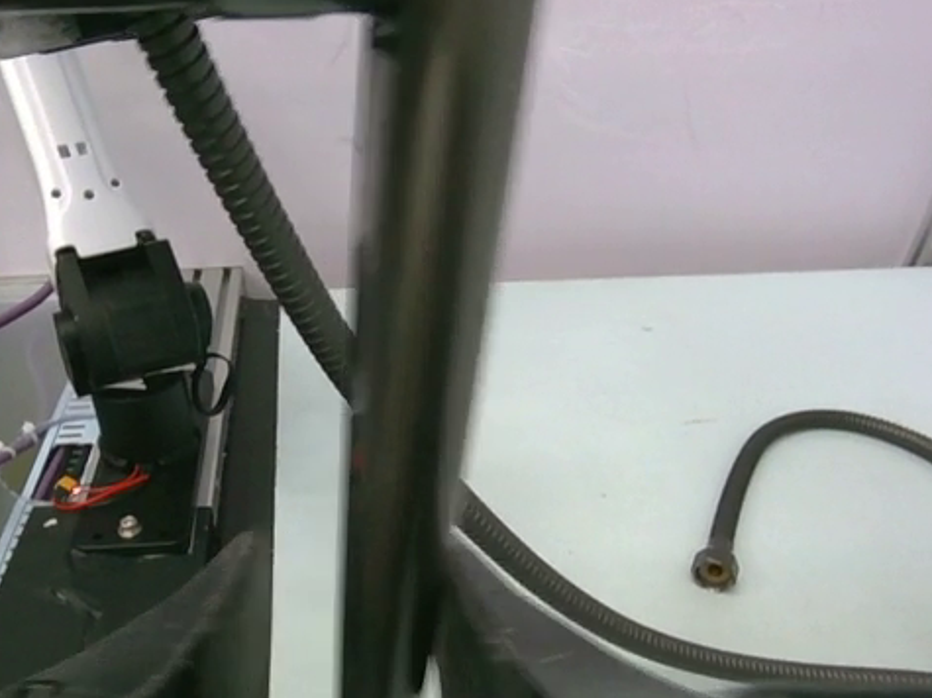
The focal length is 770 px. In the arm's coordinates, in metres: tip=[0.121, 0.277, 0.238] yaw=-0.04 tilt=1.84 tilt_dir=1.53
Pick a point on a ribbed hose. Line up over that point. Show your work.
Ribbed hose: pixel (179, 57)
Going straight down, the gripper lands: below the picture
Offset right in the picture ≈ -0.038 m
Offset up in the picture ≈ 0.080 m
Picture right, in the arm's axes = (cos(yaw), sin(yaw)) = (cos(-0.04), sin(-0.04)) = (0.999, -0.040)
Picture up, in the arm's axes = (-sin(yaw), cos(yaw)) = (0.040, 0.999)
Move = offset right · picture right + offset up · picture up = -0.038 · (0.999, -0.040) + 0.080 · (0.040, 0.999) = (-0.035, 0.081) m
Target = tip + move = (0.121, 0.277) + (-0.035, 0.081) = (0.086, 0.358) m
Distance to move = √((-0.035)² + 0.081²) = 0.088 m
Lined up before moving (within 0.02 m)? 0.088 ≥ 0.02, so no
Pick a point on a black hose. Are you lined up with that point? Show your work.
Black hose: pixel (715, 567)
Going straight down, the gripper lands: below the picture
Offset right in the picture ≈ 0.206 m
Offset up in the picture ≈ 0.209 m
Picture right, in the arm's axes = (cos(yaw), sin(yaw)) = (cos(-0.04), sin(-0.04)) = (0.999, -0.040)
Picture up, in the arm's axes = (-sin(yaw), cos(yaw)) = (0.040, 0.999)
Move = offset right · picture right + offset up · picture up = 0.206 · (0.999, -0.040) + 0.209 · (0.040, 0.999) = (0.214, 0.201) m
Target = tip + move = (0.121, 0.277) + (0.214, 0.201) = (0.335, 0.478) m
Distance to move = √(0.214² + 0.201²) = 0.294 m
Lined up (within 0.02 m)? 0.294 ≥ 0.02, so no
